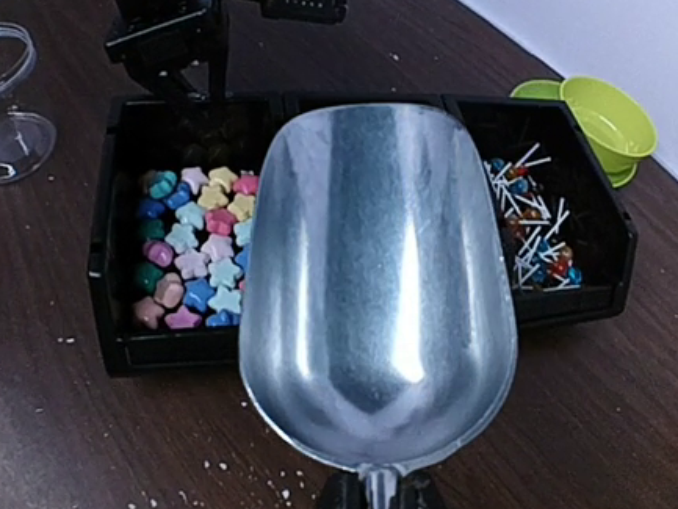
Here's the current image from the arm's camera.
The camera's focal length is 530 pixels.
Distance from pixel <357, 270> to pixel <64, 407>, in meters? ~0.257 m.
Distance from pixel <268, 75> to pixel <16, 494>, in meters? ~0.409 m.
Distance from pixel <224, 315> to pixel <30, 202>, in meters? ~0.188 m.
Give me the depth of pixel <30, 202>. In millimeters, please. ~367 mm.
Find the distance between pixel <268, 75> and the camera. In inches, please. ~19.1 in.
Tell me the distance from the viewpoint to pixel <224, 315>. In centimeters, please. ~33.4 cm.
